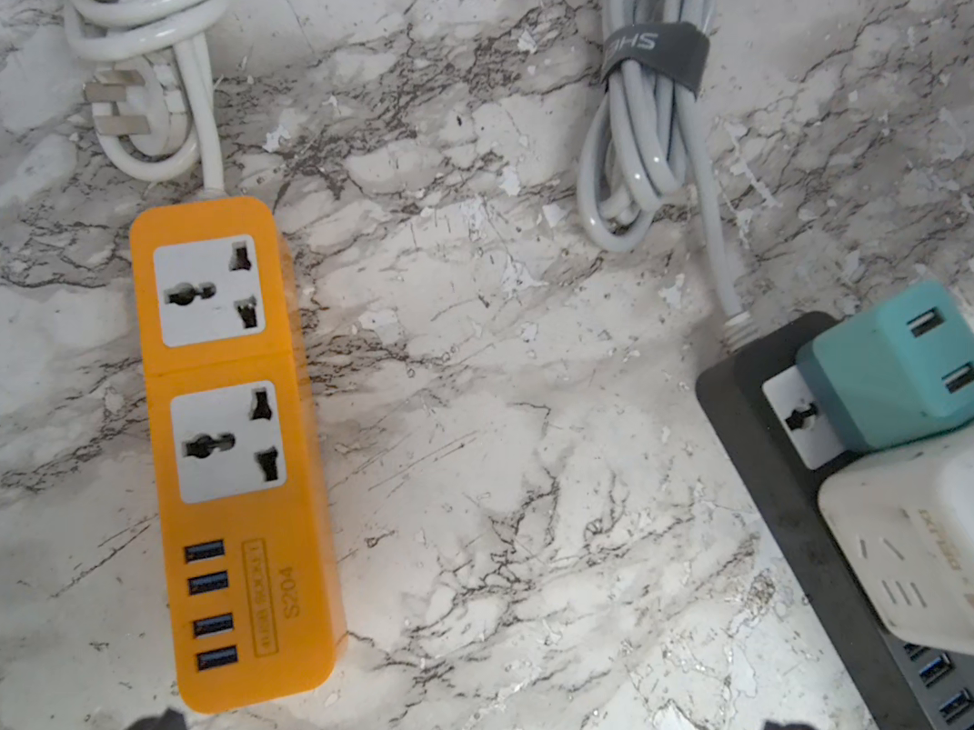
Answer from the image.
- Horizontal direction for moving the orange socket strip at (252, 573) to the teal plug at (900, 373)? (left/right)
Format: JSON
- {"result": "right"}
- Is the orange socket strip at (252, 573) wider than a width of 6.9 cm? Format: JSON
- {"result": false}
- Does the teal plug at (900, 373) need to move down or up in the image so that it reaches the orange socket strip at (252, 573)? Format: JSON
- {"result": "down"}
